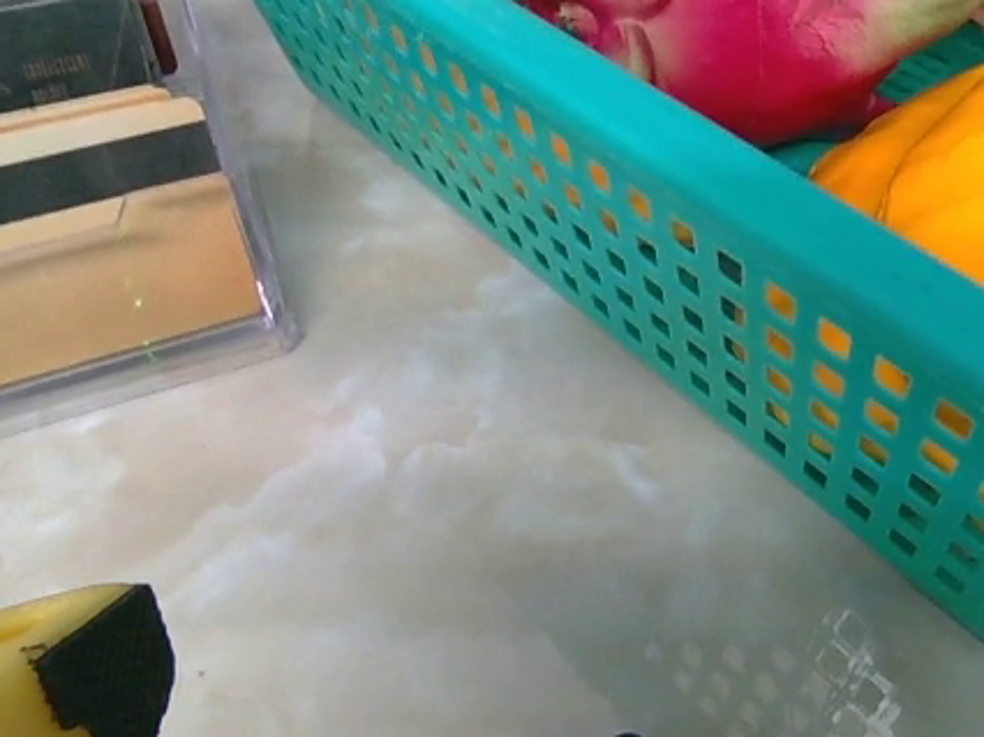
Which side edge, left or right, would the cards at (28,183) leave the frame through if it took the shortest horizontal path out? Left.
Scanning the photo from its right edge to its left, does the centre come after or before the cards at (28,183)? Before.
